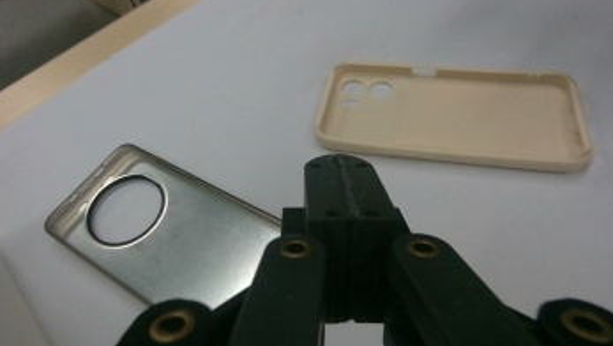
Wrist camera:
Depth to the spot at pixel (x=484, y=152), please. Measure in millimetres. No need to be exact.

242 millimeters

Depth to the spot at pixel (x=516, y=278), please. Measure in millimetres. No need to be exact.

199 millimeters

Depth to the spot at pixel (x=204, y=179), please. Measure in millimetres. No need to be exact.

262 millimeters

